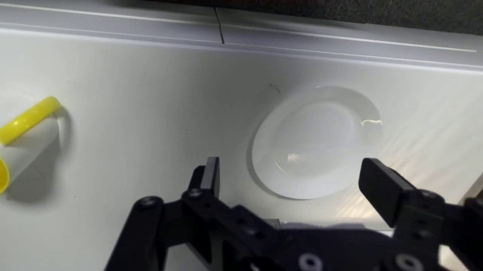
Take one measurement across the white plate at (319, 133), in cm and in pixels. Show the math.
Actual size ≈ 18.6 cm
Opposite edges: (285, 196), (343, 88)
Apparent size = √((343 - 285)² + (196 - 88)²) = 123 px
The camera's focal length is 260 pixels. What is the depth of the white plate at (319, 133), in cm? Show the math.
Distance = focal length × actual size / apparent size = 260 × 18.6 / 123 = 39.3 cm
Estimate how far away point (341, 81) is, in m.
0.338
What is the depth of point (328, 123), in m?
0.367
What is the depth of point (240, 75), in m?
0.321
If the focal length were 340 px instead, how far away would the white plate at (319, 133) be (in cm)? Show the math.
Distance = focal length × actual size / apparent size = 340 × 18.6 / 123 = 51.4 cm
